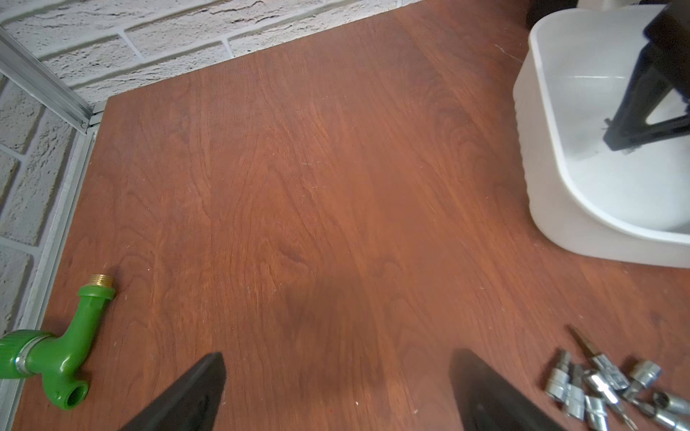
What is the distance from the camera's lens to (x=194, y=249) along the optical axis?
265 mm

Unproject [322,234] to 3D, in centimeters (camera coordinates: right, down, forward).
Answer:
(-2.0, 1.5, 25.3)

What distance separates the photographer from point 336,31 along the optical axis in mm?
415

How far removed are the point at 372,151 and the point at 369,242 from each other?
111 millimetres

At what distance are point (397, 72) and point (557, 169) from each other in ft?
0.821

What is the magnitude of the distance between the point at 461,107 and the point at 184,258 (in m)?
0.367

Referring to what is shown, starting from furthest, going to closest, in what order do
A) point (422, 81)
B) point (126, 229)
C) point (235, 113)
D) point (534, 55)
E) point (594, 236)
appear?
point (235, 113)
point (422, 81)
point (126, 229)
point (534, 55)
point (594, 236)

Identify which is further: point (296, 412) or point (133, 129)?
point (133, 129)

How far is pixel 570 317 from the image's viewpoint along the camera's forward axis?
0.636 feet

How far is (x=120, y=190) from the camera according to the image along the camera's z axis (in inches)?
12.65

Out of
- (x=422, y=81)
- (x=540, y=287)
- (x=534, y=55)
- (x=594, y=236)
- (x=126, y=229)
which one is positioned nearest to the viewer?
(x=594, y=236)

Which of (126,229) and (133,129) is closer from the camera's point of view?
(126,229)

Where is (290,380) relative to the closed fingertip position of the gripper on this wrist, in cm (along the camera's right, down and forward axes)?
(-4.2, 7.4, 10.5)

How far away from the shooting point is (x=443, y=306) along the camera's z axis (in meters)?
0.209

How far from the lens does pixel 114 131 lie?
380 millimetres

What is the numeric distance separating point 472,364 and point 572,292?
0.194 meters

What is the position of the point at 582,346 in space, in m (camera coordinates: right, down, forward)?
(0.184, 0.090, 0.183)

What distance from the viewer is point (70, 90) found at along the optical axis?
41.5cm

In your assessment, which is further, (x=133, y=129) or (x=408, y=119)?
(x=133, y=129)

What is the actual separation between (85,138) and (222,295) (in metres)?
0.415

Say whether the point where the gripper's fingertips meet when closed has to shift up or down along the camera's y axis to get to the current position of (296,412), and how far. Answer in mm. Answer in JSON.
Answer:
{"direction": "down", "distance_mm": 92}

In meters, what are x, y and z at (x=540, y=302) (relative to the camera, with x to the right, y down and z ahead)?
(0.167, 0.065, 0.201)

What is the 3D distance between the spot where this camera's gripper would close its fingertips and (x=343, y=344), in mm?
122

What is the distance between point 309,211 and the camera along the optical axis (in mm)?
266

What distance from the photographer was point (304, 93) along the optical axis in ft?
1.164

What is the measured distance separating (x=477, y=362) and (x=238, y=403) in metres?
0.199

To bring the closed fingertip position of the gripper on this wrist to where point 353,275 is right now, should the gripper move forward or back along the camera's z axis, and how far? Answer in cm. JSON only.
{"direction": "forward", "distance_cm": 13.5}
